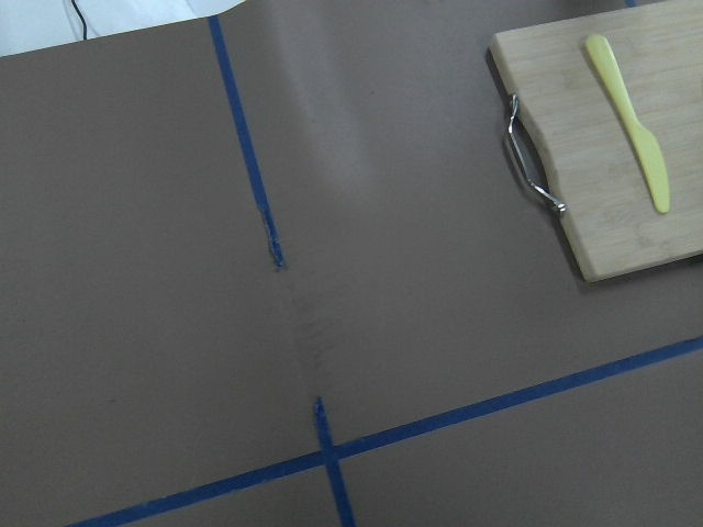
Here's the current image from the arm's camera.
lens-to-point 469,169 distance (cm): 44
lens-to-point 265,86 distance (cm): 45
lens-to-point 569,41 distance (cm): 46
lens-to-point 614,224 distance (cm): 42
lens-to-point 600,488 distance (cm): 37
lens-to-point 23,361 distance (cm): 38
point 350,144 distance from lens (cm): 44
